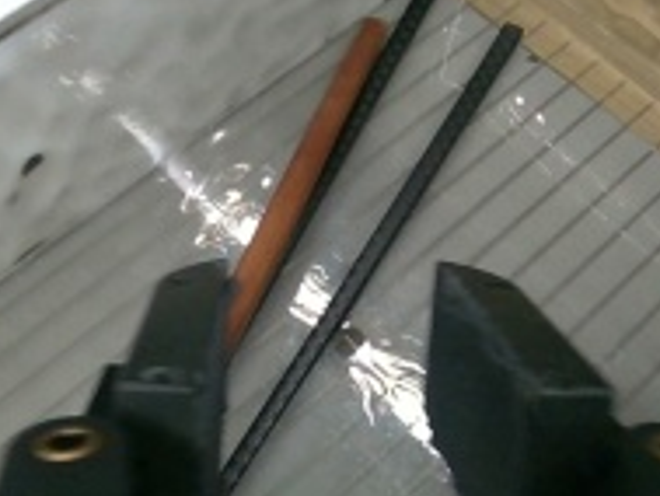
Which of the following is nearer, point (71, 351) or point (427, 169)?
point (71, 351)

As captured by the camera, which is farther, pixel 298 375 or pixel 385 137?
pixel 385 137

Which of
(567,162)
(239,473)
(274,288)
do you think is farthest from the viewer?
(567,162)

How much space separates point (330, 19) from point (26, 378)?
0.436ft

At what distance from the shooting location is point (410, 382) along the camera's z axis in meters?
0.191

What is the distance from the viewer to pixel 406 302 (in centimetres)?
20.0

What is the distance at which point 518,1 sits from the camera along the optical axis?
24.2 centimetres

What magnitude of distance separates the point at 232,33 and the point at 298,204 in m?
0.048

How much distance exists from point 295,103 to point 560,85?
7.7 cm

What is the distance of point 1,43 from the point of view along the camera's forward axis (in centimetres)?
14.3

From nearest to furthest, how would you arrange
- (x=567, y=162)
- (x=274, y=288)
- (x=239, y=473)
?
(x=239, y=473), (x=274, y=288), (x=567, y=162)

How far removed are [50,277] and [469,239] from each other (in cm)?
11.3

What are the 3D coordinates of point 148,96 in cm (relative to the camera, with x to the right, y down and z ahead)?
(-4.6, -3.8, 18.8)

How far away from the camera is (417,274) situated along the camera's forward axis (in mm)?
203

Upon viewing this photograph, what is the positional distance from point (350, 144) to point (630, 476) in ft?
0.519

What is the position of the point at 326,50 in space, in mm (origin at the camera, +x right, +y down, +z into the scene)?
(-2, -59, 231)

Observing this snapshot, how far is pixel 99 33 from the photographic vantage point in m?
0.161

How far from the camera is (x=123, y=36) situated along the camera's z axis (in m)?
0.168

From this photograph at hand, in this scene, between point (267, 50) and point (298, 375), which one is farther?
point (267, 50)

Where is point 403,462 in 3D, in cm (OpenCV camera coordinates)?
(1.7, 5.2, 18.3)

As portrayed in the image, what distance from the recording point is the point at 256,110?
0.725 feet

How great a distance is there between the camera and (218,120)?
21.8 cm
